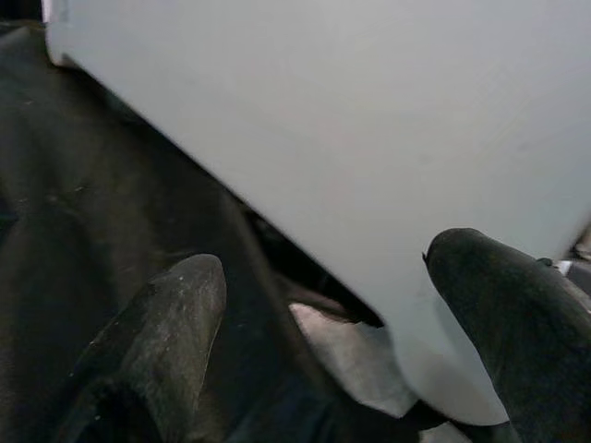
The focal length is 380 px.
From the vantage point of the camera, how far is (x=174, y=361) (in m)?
0.068

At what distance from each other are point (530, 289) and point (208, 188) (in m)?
0.235

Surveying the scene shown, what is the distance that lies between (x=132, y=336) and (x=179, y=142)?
244mm

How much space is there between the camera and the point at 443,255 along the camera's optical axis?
0.317 ft

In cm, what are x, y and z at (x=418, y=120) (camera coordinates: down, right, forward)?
(-4.1, 4.7, 15.1)

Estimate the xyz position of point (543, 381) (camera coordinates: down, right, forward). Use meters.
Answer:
(0.027, 0.041, 0.064)

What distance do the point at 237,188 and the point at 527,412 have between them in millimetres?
210

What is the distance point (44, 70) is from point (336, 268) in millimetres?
377

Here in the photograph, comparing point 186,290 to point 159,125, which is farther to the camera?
point 159,125

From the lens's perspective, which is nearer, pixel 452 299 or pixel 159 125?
pixel 452 299

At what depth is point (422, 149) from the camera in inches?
5.93

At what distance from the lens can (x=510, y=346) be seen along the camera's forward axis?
0.237 ft

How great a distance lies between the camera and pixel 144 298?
0.241 feet

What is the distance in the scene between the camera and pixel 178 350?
0.070m

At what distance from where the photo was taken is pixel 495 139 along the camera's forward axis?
0.134 m

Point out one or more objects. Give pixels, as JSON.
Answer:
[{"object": "black plastic sheet", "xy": [92, 185]}]

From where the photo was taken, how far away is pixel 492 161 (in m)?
0.135

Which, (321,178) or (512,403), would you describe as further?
(321,178)
